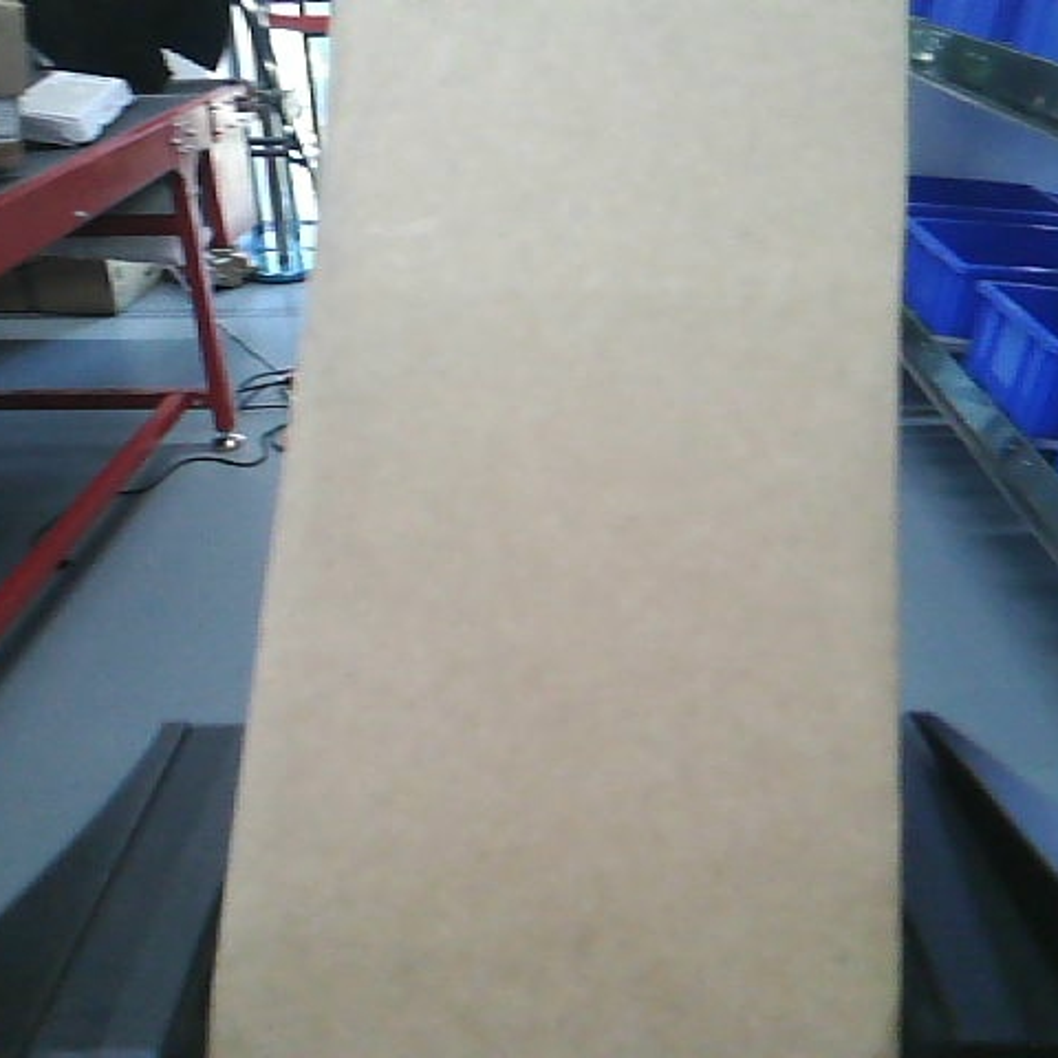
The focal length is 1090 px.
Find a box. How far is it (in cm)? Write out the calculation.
Position in the image: (578, 532)
Edges: (273, 526), (895, 531)
Apparent size = sqrt((895 - 273)**2 + (531 - 526)**2) = 622 px
Real size ~ 4.6 cm
Depth = focal length * real size / apparent size = 1090 * 4.6 / 622 = 8.1 cm
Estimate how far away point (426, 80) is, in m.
0.08
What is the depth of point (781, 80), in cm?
8.5
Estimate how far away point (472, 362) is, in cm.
8.1
